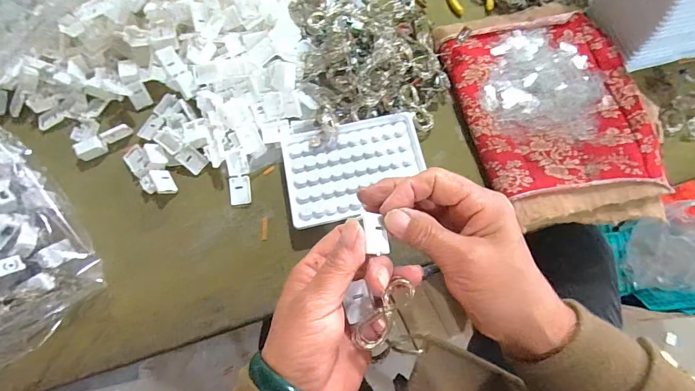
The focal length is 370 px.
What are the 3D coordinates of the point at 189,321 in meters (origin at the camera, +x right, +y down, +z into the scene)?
(-0.140, 0.111, 0.331)

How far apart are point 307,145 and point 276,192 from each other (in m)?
0.055

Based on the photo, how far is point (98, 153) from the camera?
384 millimetres

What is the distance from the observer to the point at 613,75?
37.1cm

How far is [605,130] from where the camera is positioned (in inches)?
14.01

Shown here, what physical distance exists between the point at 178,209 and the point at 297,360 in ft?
0.722

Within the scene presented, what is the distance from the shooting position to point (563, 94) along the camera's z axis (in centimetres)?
37.2

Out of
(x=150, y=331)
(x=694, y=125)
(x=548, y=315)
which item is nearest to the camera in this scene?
(x=548, y=315)

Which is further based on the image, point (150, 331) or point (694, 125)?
point (694, 125)

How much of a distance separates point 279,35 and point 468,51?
0.645 feet

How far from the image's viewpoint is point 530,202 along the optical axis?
33.6 cm

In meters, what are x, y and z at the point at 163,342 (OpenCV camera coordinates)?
(-0.161, 0.129, 0.328)

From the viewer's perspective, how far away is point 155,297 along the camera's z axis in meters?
0.339

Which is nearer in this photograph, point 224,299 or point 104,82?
point 224,299

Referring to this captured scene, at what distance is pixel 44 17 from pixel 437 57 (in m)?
0.406

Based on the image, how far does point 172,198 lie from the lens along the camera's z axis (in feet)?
1.205

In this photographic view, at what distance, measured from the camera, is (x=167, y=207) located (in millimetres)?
366

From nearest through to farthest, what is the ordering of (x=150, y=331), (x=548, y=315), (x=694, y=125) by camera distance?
1. (x=548, y=315)
2. (x=150, y=331)
3. (x=694, y=125)

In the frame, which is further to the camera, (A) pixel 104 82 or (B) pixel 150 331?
(A) pixel 104 82

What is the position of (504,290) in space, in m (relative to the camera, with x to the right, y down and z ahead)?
(0.090, 0.054, 0.215)

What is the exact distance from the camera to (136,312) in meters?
0.337

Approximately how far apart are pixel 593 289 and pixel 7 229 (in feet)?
1.781

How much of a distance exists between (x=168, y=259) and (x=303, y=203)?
5.35 inches
